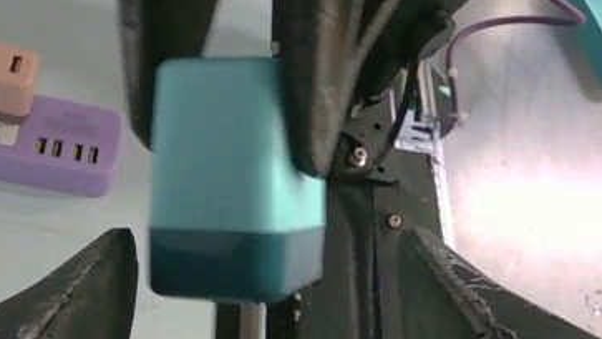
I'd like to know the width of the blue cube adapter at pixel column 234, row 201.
3.3 cm
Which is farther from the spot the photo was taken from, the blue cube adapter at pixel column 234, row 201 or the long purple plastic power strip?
the long purple plastic power strip
